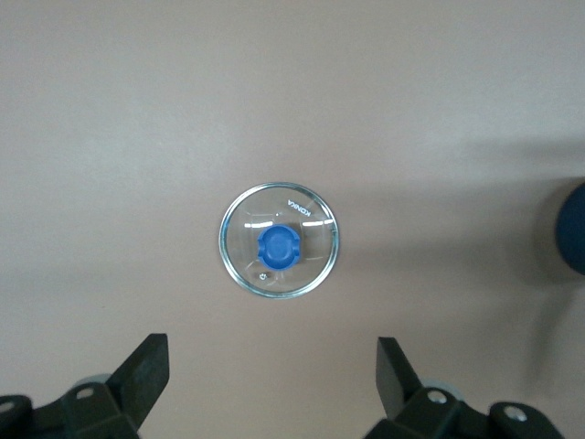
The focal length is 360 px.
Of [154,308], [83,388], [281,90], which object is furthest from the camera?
[154,308]

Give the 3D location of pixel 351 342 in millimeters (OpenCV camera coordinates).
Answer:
(86, 184, 545)

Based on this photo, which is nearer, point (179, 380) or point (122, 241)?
point (122, 241)

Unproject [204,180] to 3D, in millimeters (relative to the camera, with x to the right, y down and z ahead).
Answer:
(-130, -61, 504)

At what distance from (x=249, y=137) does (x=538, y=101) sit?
0.42 metres

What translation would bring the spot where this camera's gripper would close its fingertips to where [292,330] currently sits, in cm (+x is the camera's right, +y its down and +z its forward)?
(0.5, 10.1, 37.5)

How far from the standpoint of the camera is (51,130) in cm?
48.7

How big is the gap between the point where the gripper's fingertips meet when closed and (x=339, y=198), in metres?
0.37

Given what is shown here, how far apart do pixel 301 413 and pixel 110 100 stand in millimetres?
546

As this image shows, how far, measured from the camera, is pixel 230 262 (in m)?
0.52

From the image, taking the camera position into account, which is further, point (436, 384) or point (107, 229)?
point (436, 384)

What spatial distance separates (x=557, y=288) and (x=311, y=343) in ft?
1.28

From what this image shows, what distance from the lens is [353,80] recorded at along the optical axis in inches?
19.35

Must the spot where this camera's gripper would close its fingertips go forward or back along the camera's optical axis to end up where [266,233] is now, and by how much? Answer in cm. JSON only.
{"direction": "forward", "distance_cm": 30.1}

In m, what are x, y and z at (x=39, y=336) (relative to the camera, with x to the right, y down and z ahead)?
(-0.385, 0.170, 0.529)

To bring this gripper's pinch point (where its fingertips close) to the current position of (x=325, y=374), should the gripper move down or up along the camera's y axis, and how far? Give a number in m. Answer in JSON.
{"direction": "down", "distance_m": 0.174}

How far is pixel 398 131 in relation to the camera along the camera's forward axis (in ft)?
1.65

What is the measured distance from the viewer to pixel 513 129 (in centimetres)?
50.8

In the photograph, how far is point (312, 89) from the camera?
0.49 meters

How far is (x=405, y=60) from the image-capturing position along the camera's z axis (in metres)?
0.49

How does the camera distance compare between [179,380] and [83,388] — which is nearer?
[83,388]

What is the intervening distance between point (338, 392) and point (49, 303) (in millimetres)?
459

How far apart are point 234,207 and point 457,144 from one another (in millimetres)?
333

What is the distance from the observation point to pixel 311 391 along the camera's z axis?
555 mm

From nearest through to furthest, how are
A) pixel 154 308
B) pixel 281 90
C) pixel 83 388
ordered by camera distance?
pixel 83 388, pixel 281 90, pixel 154 308

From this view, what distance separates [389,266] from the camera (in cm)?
53.0

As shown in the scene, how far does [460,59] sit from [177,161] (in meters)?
0.42
